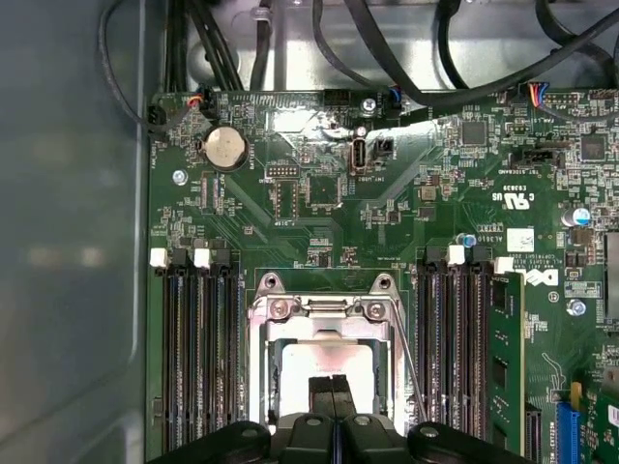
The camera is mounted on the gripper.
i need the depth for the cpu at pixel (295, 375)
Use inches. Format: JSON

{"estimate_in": 7.1}

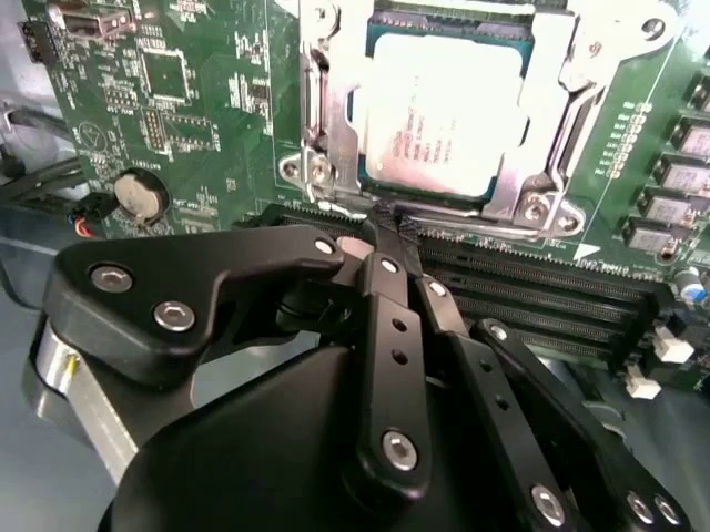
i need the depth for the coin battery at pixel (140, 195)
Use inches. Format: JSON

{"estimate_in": 6.9}

